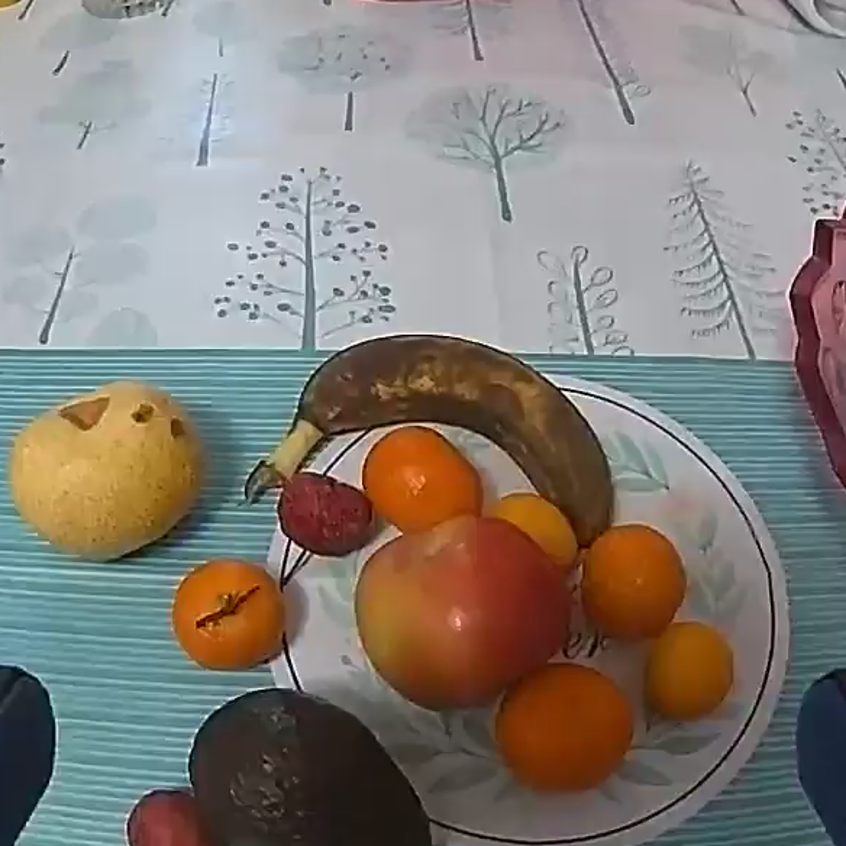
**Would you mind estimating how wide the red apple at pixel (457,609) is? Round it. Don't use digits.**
seven centimetres

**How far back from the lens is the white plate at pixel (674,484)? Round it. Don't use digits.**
thirty-six centimetres

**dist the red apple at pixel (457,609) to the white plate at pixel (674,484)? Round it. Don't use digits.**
fourteen centimetres

